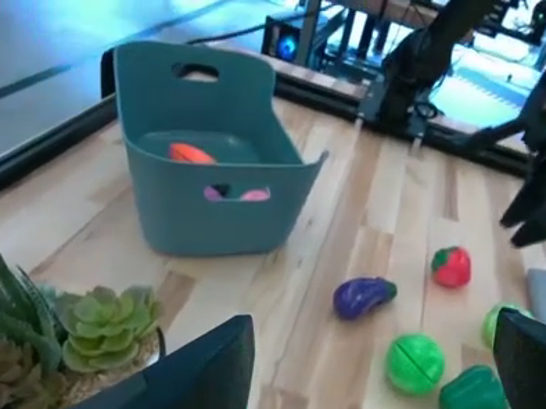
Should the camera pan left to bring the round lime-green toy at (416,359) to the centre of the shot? No.
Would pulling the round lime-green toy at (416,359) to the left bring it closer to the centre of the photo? Yes.
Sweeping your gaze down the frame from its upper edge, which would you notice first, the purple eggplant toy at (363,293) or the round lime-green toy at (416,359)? The purple eggplant toy.
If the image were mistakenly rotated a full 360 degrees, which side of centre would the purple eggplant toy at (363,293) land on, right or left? Right.
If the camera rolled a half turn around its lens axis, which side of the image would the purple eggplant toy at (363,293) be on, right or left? Left.
